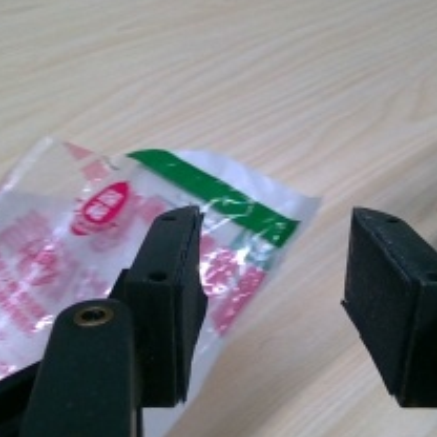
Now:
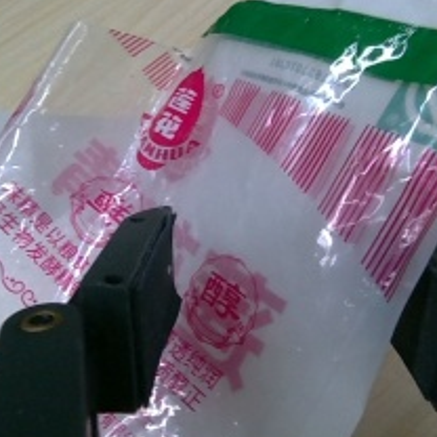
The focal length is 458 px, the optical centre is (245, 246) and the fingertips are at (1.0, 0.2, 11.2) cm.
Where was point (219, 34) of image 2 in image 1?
[143, 164]
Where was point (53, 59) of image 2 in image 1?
[24, 158]
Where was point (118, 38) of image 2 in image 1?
[69, 148]
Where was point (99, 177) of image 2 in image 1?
[42, 239]
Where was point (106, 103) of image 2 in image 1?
[52, 188]
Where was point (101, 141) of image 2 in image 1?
[44, 213]
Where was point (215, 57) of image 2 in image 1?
[138, 178]
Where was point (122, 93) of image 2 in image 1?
[64, 182]
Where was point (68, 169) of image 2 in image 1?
[19, 231]
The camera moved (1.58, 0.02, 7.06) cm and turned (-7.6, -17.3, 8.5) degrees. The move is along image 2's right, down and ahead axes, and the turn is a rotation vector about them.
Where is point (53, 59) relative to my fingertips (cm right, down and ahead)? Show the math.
Same point in image 1: (24, 158)
Lens distortion: small
Corrected for the turn = (24, 158) rotated by (7.6, 17.3, -8.5) degrees = (159, 127)
Disparity in x = 159 − 53 = 106 px
Pixels from centre = 159 − 245 = -86 px
Depth = (focal length × move right − pixels from centre × move ahead) ÷ disparity = (458 × 1.58 − (-86) × 7.06) ÷ 106 = (723.64 − (-607.16)) ÷ 106 = 1330.8 ÷ 106 = 12.6 cm
Right of the camera = (x − centre x) × depth ÷ focal length = (53 − 245) × 12.6 ÷ 458 = -5.3 cm
Down from the camera = (y − centre y) × depth ÷ focal length = (59 − 246) × 12.6 ÷ 458 = -5.1 cm
Offset = (right, down, depth) − fingertips = (-5.3, -5.1, 12.6) − (1.0, 0.2, 11.2) = (-6.3, -5.3, 1.4) cm
If I closed now, would that point be between the fingertips? no
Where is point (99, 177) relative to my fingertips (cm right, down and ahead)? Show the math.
Same point in image 1: (42, 239)
Lens distortion: small
Corrected for the turn = (42, 239) rotated by (7.6, 17.3, -8.5) degrees = (188, 199)
Disparity in x = 188 − 99 = 89 px
Pixels from centre = 188 − 245 = -57 px
Depth = (focal length × move right − pixels from centre × move ahead) ÷ disparity = (458 × 1.58 − (-57) × 7.06) ÷ 89 = (723.64 − (-402.42)) ÷ 89 = 1126.06 ÷ 89 = 12.7 cm
Right of the camera = (x − centre x) × depth ÷ focal length = (99 − 245) × 12.7 ÷ 458 = -4.0 cm
Down from the camera = (y − centre y) × depth ÷ focal length = (177 − 246) × 12.7 ÷ 458 = -1.9 cm
Offset = (right, down, depth) − fingertips = (-4.0, -1.9, 12.7) − (1.0, 0.2, 11.2) = (-5.0, -2.1, 1.5) cm
If I closed now, would that point be between the fingertips? no
